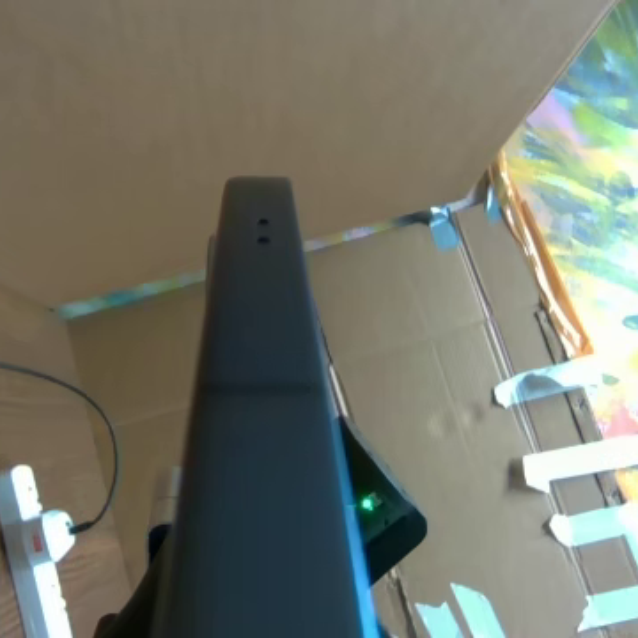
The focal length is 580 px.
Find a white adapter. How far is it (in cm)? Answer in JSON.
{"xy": [34, 530], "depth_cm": 59.6}
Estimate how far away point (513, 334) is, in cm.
102.5
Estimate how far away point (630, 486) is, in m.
0.967
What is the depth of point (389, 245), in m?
1.069
